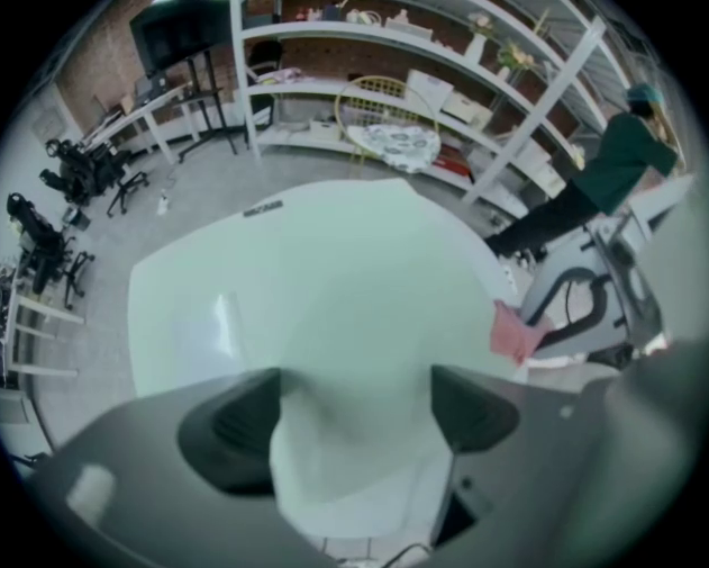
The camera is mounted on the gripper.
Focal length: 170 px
### camera to the board at (332, 290) distance pls
A rough figure will do.
5 in.

### Depth ordering question: the surface at (508, 219) in front of the surface at (267, 236) relative to the camera? True or false?
False.

### what depth is the surface at (324, 255) at
A rough figure will do.
5 in.

### What depth does the camera see the surface at (444, 179) at? A rough figure will do.
48 in.

